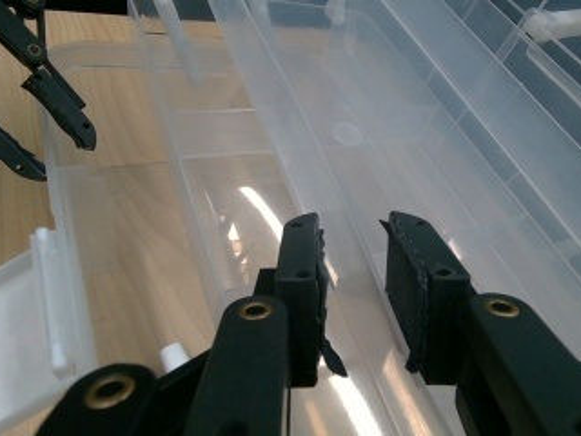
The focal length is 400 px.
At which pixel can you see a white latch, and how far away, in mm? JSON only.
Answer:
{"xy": [8, 346], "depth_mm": 183}

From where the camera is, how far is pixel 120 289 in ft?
0.878

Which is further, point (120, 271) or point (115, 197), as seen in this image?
point (115, 197)

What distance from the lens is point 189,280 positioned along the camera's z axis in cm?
28.4

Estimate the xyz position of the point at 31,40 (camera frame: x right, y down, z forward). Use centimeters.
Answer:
(-12.2, -8.4, 19.6)

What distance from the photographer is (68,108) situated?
20.5 centimetres

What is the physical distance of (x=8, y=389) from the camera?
0.173 metres

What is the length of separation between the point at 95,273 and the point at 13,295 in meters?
0.075

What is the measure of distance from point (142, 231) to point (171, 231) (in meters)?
0.020

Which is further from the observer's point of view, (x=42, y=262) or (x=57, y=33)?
(x=57, y=33)

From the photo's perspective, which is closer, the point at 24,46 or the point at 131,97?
the point at 24,46

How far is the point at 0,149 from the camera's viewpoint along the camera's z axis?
19.4 cm

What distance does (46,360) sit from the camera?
17.7cm

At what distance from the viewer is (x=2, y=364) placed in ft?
0.586

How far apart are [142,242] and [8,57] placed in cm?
22.8

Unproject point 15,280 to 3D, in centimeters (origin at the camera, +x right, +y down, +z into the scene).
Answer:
(-13.0, 3.0, 19.7)

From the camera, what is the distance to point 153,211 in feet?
1.017

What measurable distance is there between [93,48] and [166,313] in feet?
0.712
